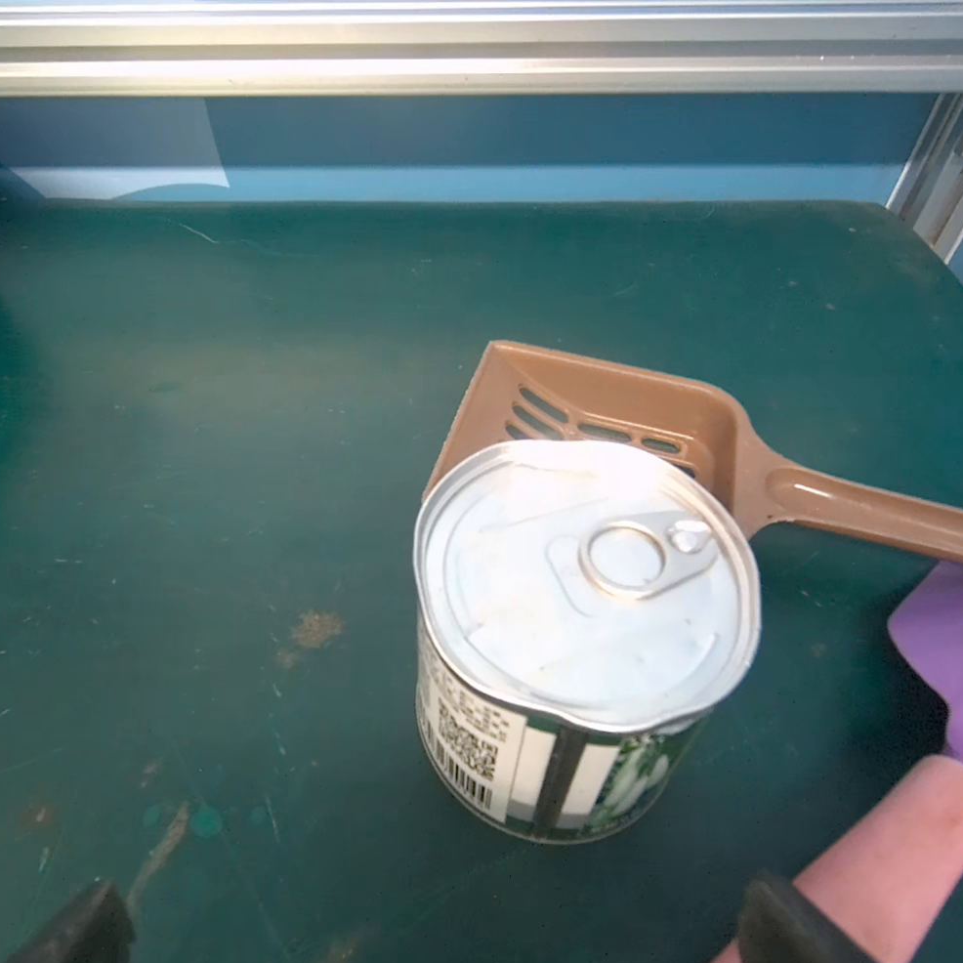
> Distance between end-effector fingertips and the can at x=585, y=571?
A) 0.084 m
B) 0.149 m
A
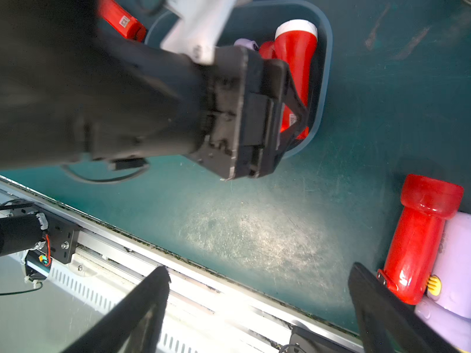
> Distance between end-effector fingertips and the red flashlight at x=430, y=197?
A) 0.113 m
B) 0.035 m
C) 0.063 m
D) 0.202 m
D
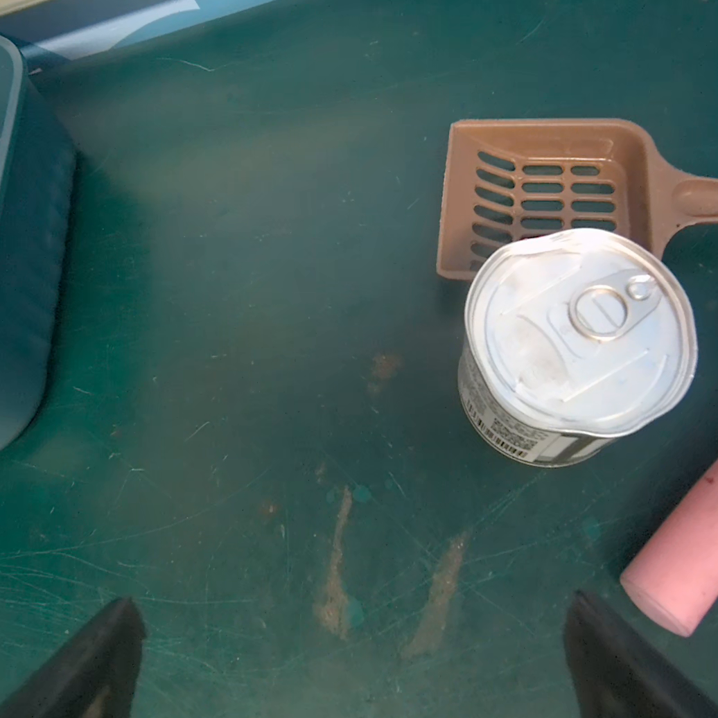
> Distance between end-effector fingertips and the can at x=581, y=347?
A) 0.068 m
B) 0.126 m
B
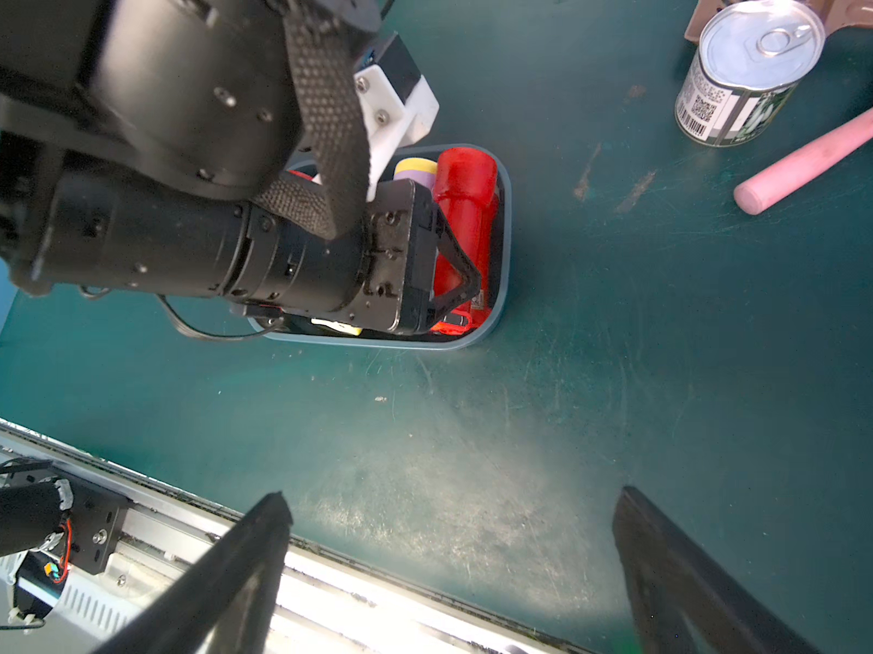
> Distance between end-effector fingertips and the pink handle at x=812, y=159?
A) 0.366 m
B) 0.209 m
A
